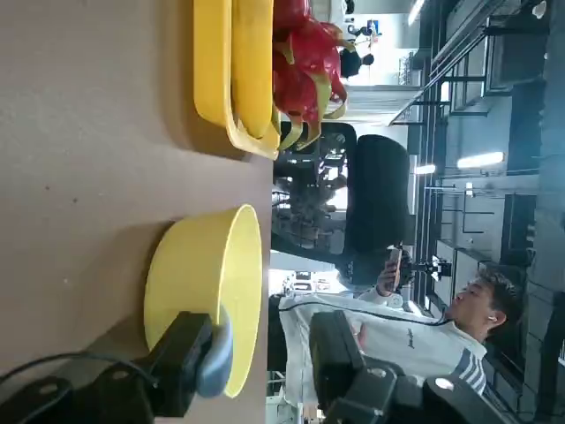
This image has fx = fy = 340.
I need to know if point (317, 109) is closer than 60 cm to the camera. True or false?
true
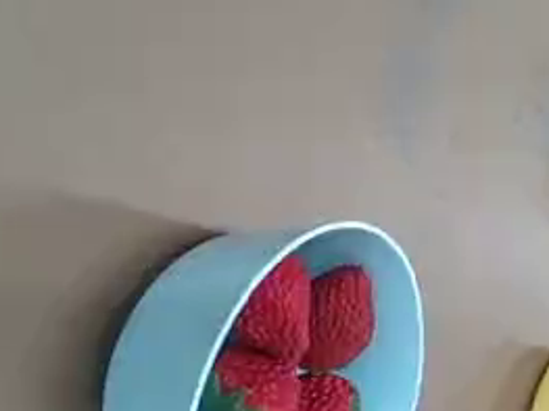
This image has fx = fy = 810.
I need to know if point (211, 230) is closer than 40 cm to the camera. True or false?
true
